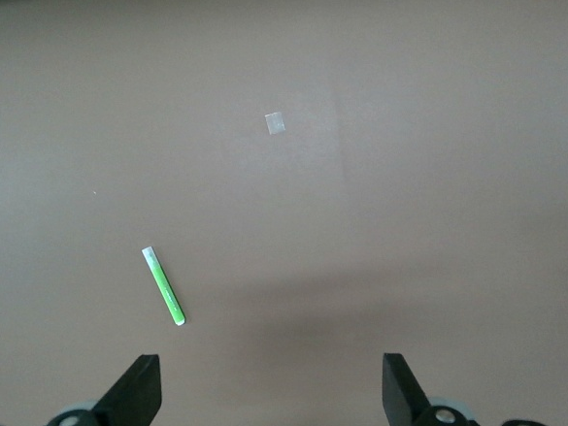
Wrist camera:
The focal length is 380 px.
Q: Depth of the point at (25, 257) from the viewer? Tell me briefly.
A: It's roughly 24.1 inches from the lens.
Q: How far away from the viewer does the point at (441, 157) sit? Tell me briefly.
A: Its depth is about 21.4 inches.
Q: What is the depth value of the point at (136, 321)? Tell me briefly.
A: Maybe 23.8 inches.
